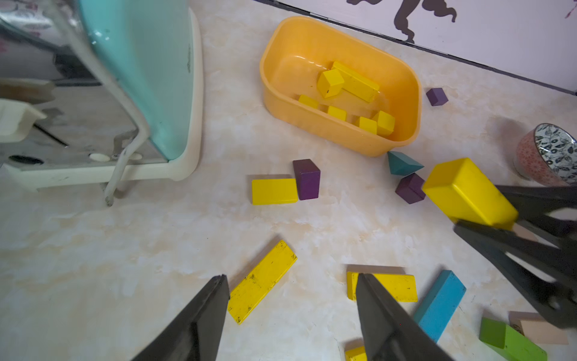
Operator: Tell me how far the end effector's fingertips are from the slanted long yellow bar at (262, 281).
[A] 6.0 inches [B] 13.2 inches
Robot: [A]
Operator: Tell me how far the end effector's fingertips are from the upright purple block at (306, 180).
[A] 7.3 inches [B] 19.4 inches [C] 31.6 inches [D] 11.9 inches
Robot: [A]
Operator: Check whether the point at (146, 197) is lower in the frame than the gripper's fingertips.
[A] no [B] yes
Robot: [A]
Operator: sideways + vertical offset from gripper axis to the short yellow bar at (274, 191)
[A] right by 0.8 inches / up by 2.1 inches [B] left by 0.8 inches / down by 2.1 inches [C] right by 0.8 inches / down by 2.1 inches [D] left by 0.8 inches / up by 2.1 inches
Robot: [B]
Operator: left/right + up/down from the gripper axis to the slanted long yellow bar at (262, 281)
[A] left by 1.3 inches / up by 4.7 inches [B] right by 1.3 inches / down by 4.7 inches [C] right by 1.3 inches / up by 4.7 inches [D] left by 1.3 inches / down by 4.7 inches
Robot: [D]
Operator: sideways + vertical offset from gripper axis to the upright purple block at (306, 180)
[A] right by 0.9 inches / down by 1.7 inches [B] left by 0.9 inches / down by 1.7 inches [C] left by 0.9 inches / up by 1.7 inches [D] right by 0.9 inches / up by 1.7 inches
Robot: [A]
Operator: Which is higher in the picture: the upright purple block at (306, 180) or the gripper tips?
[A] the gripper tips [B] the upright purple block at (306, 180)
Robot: [B]
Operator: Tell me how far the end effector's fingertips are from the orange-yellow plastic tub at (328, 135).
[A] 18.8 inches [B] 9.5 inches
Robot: [B]
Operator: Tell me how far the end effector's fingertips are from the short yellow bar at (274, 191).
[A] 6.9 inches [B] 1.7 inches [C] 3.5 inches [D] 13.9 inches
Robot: [A]
